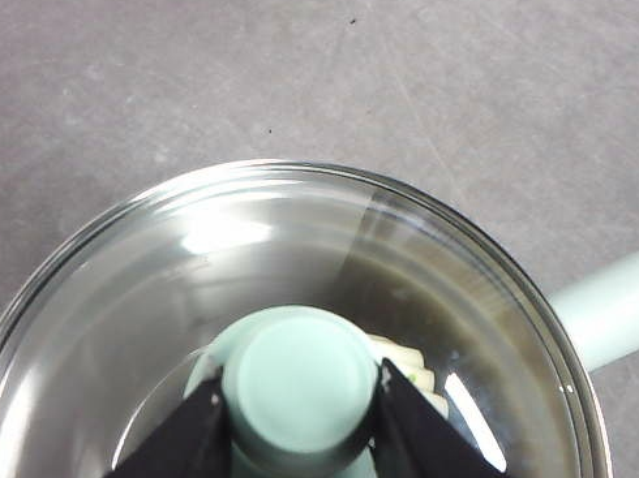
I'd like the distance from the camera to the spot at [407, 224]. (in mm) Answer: Around 178 millimetres.
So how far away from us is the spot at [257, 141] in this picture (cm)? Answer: 37.9 centimetres or so.
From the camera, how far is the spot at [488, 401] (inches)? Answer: 6.3 inches, roughly.
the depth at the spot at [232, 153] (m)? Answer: Close to 0.372 metres.
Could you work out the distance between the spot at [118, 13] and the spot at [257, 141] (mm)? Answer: About 150 millimetres.
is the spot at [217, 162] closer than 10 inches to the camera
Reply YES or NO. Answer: NO
